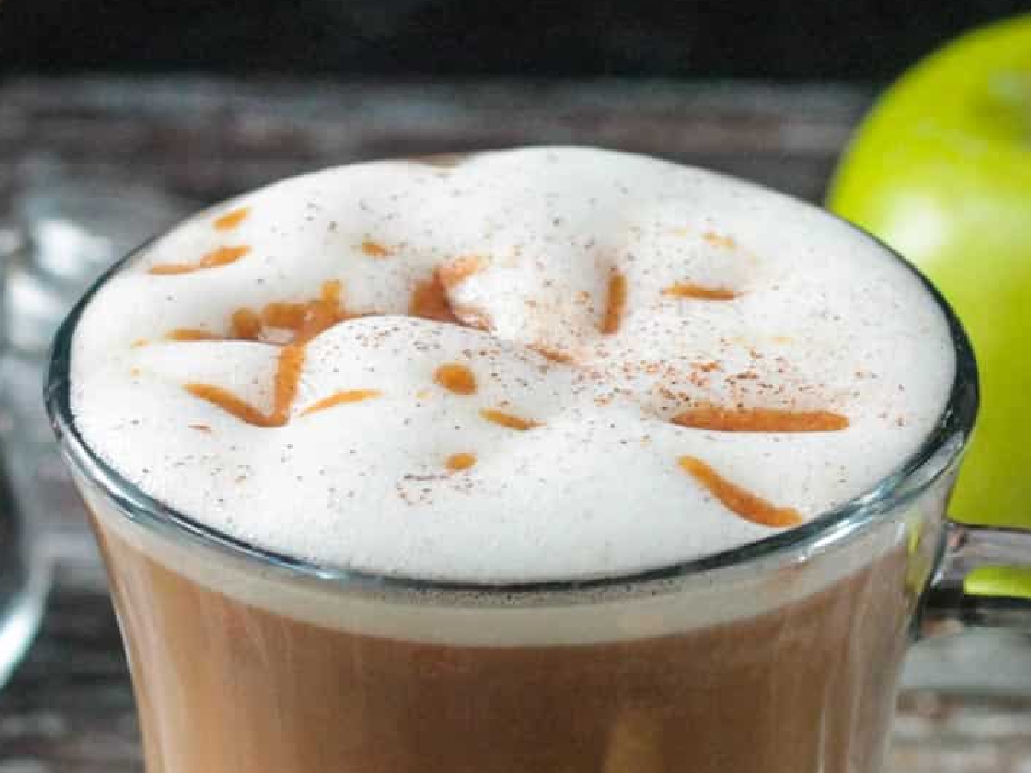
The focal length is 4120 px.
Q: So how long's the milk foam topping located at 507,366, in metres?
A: 0.09 metres
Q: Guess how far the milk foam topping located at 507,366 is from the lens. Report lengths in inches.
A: 16 inches
